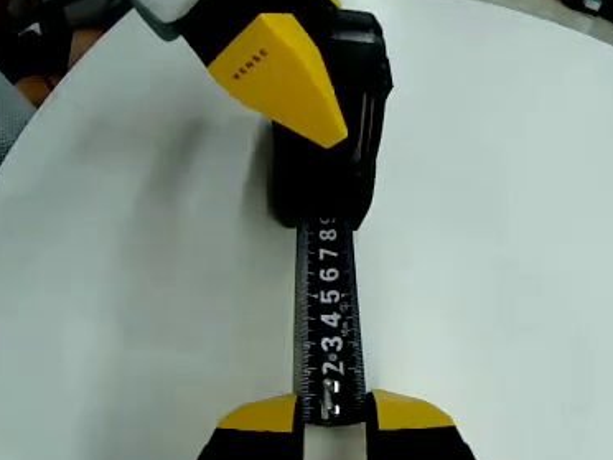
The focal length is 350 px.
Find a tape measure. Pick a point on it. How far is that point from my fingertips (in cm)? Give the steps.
Where the fingertips would meet: pixel (351, 388), depth ≈ 12.5 cm
Tape measure: pixel (332, 389), depth ≈ 11.4 cm
Ahead = object depth - fingertip depth = 11.4 - 12.5 = -1.1 cm
Right of the fingertips ≈ -0.7 cm
Down from the fingertips ≈ -0.5 cm
Distance = √(ahead² + right² + down²) = √((-1.1)² + (-0.7)² + (-0.5)²) = 1.4 cm
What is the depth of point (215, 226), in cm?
16.5
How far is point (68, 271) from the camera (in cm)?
14.4
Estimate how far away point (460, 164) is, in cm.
19.7
